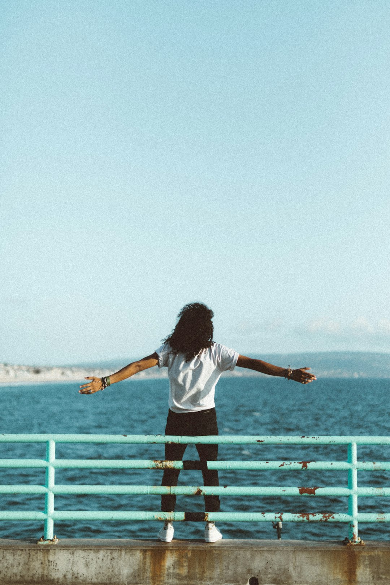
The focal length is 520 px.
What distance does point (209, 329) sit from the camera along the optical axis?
428 centimetres

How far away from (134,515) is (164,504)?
1.12ft

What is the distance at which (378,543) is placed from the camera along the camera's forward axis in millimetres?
4195

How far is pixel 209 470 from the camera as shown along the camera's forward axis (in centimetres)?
422

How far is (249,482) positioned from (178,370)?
44.4 ft

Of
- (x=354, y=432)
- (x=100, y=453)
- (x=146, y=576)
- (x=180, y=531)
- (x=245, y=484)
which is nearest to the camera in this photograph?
(x=146, y=576)

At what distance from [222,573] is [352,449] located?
4.54 feet

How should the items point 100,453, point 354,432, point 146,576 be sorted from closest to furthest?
point 146,576 → point 100,453 → point 354,432

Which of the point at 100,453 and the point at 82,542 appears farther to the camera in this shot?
the point at 100,453

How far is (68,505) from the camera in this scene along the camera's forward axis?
45.3 feet

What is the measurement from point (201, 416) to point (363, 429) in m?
32.7

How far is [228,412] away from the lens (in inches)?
2079

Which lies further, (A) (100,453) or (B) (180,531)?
(A) (100,453)

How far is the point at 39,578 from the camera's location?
3.96m

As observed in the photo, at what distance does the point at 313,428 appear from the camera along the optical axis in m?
34.5

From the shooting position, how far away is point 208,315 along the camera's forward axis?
4.37 m

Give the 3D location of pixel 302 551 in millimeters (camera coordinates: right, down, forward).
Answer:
(832, 2005, 4020)

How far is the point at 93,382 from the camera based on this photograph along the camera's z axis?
3967mm

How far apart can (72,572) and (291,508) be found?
34.4 ft

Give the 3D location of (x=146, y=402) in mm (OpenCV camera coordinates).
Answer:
(-7026, 15840, 74562)

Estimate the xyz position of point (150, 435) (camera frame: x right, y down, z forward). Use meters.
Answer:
(-0.35, 1.11, 4.02)

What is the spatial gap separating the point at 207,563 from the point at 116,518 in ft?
2.56

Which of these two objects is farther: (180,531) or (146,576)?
(180,531)
